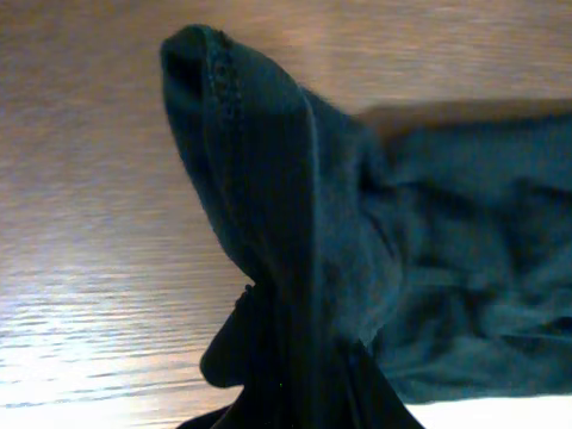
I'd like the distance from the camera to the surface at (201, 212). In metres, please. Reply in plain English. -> Relative to the camera, the surface at (201, 212) sits at a depth of 0.147 m.
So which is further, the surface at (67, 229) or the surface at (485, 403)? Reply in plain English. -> Between the surface at (67, 229) and the surface at (485, 403), the more distant from the lens is the surface at (485, 403).
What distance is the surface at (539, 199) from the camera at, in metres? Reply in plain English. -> Relative to the camera, the surface at (539, 199) sits at a depth of 0.155 m.
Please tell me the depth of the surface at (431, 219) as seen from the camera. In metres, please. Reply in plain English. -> In this image, the depth of the surface at (431, 219) is roughly 0.152 m.
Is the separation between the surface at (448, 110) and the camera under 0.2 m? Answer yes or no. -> Yes
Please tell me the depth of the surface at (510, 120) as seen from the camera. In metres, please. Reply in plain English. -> The z-distance from the camera to the surface at (510, 120) is 0.146 m.
